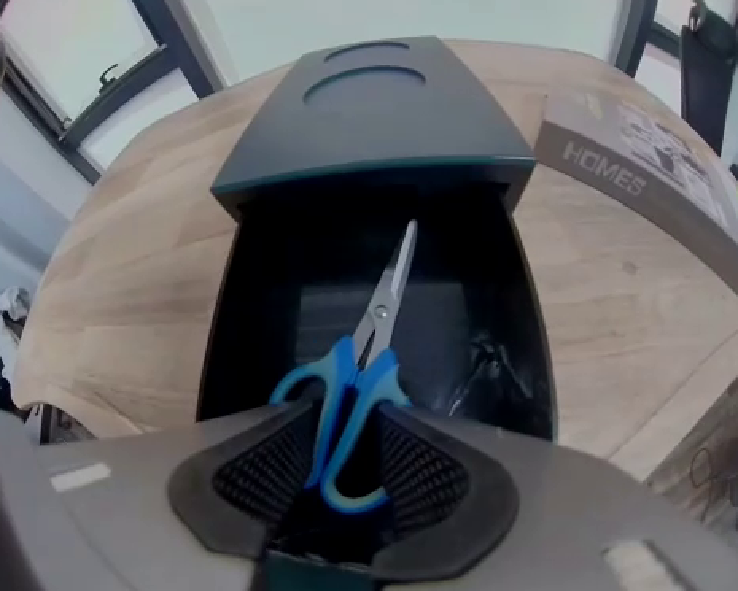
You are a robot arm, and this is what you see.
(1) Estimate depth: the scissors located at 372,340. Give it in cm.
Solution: approximately 13.0 centimeters
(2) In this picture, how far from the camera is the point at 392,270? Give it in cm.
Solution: approximately 13.1 centimeters
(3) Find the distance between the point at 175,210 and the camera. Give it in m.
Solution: approximately 0.212 meters
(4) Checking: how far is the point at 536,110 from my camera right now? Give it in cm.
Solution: approximately 21.8 centimeters
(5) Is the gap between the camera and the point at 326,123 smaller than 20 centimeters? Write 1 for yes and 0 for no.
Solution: 1
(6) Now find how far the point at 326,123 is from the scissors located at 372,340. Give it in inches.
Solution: approximately 4.8 inches
